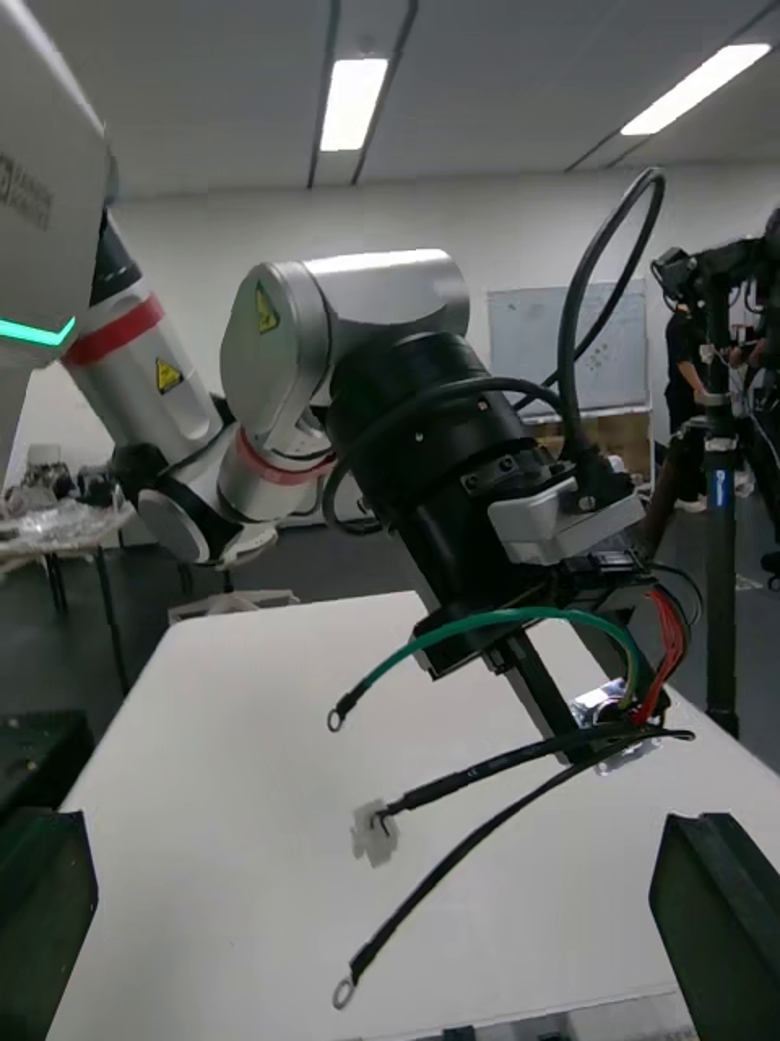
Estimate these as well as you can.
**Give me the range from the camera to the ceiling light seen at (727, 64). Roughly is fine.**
Approx. 358 centimetres.

